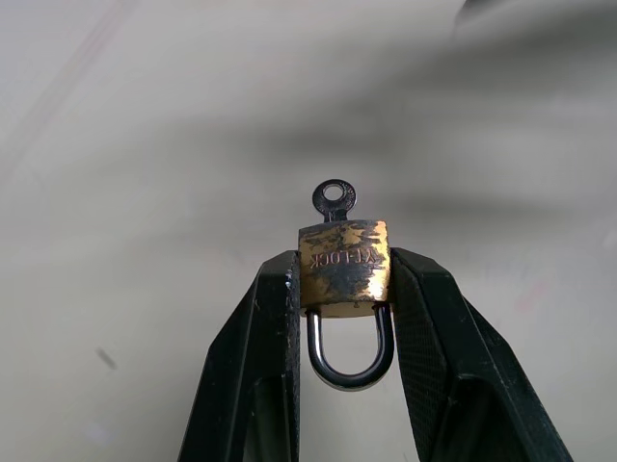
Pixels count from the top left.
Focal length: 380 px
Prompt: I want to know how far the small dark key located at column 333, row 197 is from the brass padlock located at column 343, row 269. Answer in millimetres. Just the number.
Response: 24

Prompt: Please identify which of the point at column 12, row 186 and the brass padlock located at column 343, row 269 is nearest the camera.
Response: brass padlock located at column 343, row 269

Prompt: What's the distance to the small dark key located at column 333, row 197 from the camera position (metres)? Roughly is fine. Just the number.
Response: 0.10

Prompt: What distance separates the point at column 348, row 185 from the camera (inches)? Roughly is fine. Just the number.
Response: 4

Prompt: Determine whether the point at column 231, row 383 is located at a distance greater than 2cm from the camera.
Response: yes

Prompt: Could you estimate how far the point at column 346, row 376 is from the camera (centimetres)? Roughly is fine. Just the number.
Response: 9

